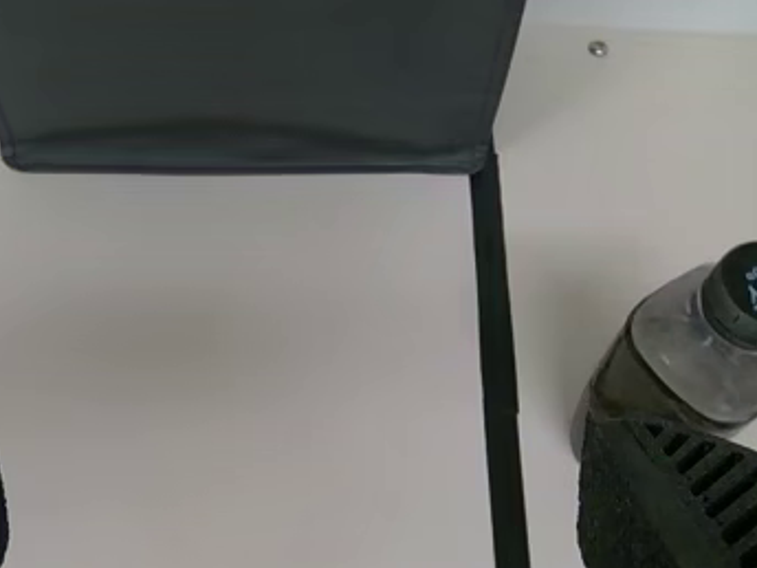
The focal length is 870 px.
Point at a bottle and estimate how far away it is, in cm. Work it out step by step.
Pixel: (707, 353)
Opposite edges: (652, 296), (739, 426)
Apparent size = √((739 - 652)² + (426 - 296)²) = 156 px
Physical size ≈ 6.3 cm
Depth = focal length · physical size / apparent size = 870 · 6.3 / 156 = 35.1 cm
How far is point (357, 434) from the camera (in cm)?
46.6
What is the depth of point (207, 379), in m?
0.475
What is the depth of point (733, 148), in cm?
56.4
